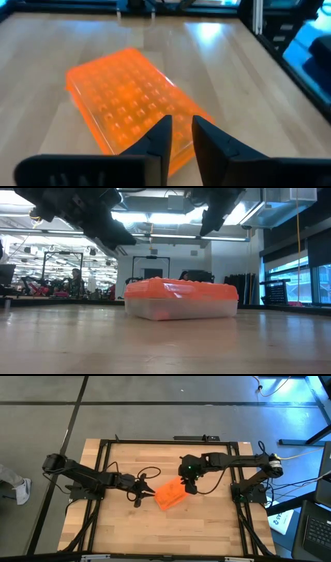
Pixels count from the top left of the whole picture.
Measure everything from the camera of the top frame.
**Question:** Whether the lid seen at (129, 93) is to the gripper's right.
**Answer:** No

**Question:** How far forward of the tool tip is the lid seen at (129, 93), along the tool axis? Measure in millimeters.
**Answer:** 118 millimeters

